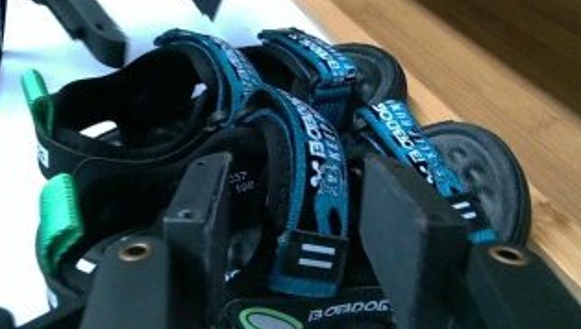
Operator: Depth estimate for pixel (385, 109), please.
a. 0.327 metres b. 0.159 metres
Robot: b
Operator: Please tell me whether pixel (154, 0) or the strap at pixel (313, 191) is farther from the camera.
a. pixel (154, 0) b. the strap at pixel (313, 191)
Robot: a
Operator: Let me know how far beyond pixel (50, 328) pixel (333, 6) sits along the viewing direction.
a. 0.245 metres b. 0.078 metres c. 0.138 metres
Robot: a
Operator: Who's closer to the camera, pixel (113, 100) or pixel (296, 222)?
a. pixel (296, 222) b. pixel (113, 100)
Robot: a
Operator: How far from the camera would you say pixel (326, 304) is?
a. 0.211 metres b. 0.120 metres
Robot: b
